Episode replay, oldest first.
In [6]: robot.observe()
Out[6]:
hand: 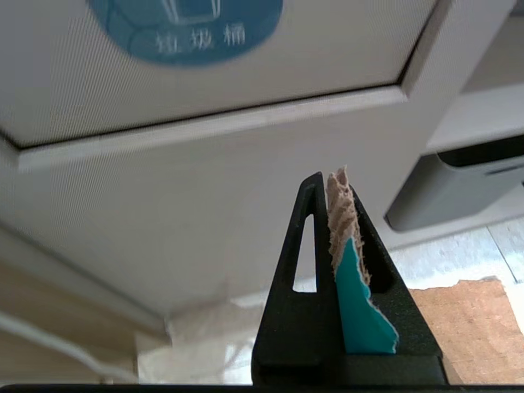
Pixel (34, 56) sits 7.6 in from the camera.
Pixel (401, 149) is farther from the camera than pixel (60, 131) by 4.5 in.
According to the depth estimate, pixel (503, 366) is 3.8 in from the camera.
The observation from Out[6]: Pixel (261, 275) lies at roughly 24.6 in from the camera.
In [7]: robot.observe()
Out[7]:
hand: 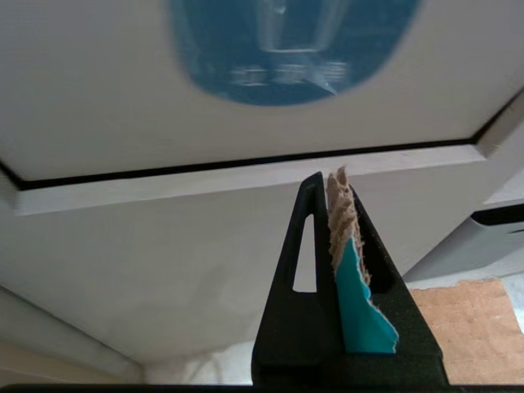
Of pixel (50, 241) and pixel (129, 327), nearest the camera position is pixel (50, 241).
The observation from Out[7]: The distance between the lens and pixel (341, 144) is 8.5 in.
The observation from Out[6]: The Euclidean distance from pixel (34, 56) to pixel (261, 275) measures 19.5 in.
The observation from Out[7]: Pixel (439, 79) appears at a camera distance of 7.1 in.
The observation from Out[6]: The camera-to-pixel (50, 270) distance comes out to 14.5 in.
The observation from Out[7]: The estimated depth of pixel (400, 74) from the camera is 6.7 in.
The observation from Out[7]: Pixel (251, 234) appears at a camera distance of 10.4 in.
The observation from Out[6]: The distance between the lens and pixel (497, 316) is 4.2 in.
